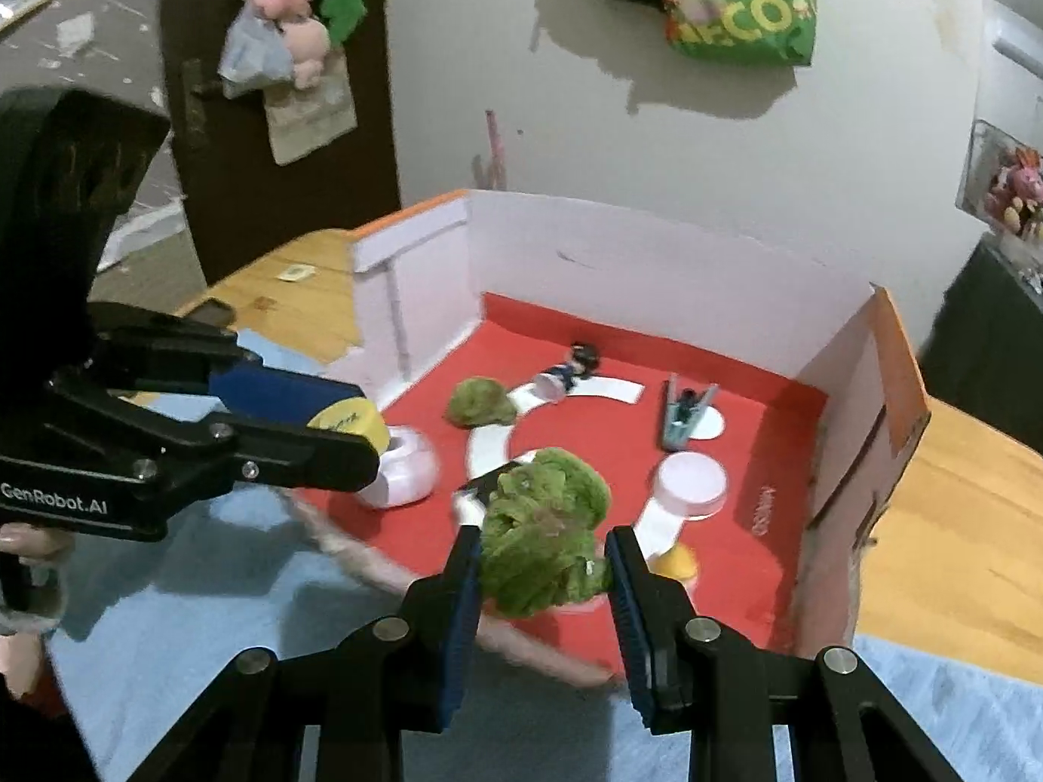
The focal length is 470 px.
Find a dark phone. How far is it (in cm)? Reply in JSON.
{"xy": [216, 313], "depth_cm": 39.8}
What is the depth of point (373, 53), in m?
1.101
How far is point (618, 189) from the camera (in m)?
1.164
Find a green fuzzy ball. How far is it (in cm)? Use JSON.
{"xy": [539, 558], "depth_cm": 10.4}
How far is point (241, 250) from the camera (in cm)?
105.2
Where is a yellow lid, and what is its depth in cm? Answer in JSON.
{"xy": [355, 415], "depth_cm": 14.4}
